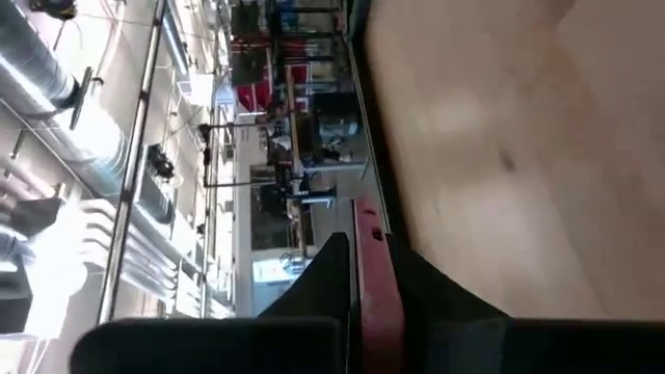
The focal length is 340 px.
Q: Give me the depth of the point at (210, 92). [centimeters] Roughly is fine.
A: 474 cm
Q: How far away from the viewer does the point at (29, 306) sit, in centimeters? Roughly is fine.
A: 208 cm
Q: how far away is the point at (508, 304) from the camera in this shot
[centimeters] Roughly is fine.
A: 25 cm
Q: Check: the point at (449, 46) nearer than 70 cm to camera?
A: yes
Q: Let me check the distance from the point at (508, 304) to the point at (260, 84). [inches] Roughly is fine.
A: 165 in
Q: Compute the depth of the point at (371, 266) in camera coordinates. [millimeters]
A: 77 mm
